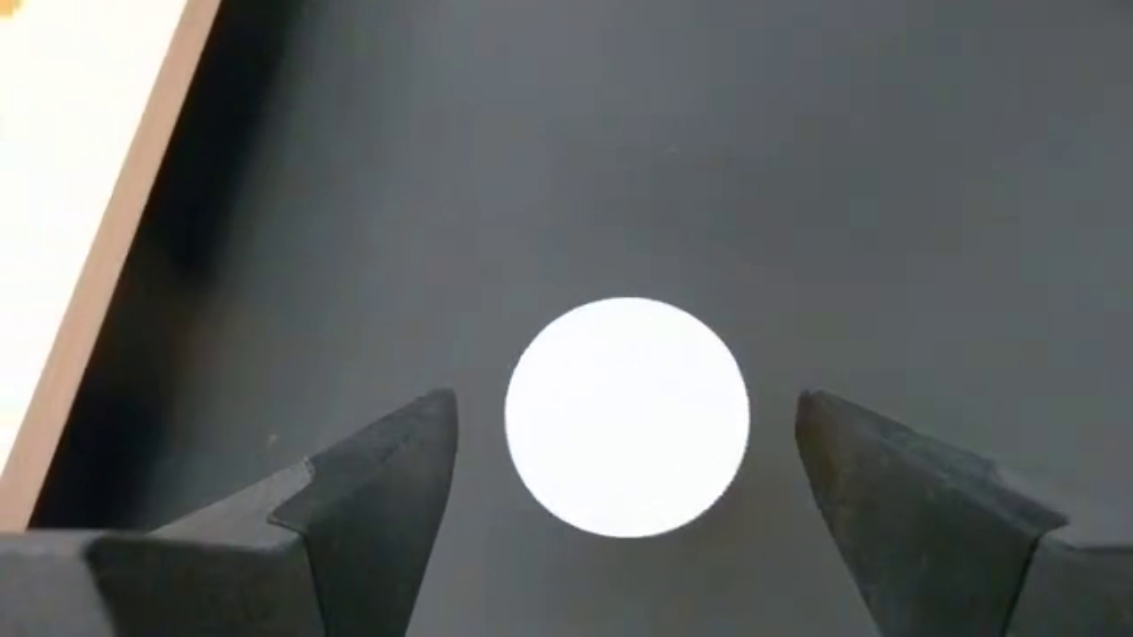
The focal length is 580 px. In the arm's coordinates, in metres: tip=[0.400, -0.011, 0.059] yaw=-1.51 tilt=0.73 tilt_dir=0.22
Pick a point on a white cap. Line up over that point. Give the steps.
White cap: pixel (625, 416)
Going straight down, the gripper lands at: (624, 424)
Error right in the picture ≈ 0.000 m
Error up in the picture ≈ 0.001 m
Picture right, in the arm's axes = (cos(yaw), sin(yaw)) = (cos(-1.51), sin(-1.51)) = (0.061, -0.998)
Picture up, in the arm's axes = (-sin(yaw), cos(yaw)) = (0.998, 0.061)
Move = error right × picture right + error up × picture up = 0.000 × (0.061, -0.998) + 0.001 × (0.998, 0.061) = (0.001, 0.000) m
New position = tip + move = (0.400, -0.011) + (0.001, 0.000) = (0.401, -0.011) m
Length of the move = √(0.001² + 0.000²) = 0.001 m
Lined up to begin with (within 0.02 m)? 0.001 < 0.02, so yes
